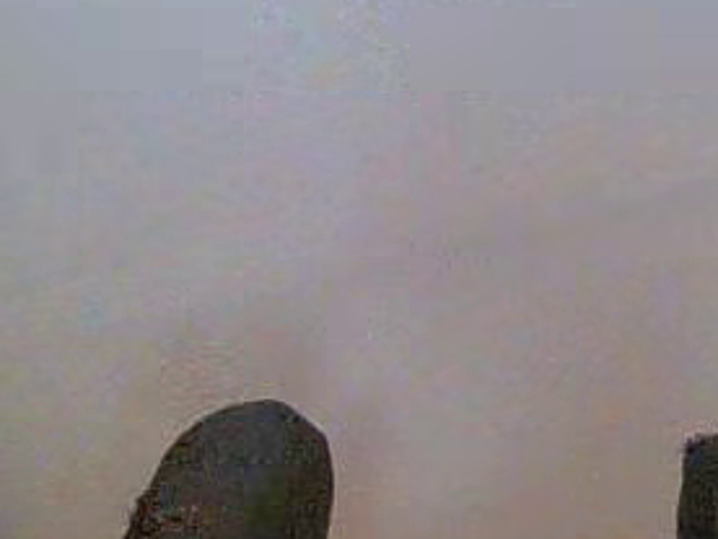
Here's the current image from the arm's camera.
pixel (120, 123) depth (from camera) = 296 mm
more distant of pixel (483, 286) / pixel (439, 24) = Pixel (483, 286)
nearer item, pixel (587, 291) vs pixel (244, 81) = Pixel (244, 81)
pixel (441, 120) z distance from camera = 303 mm
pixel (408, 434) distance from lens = 371 mm
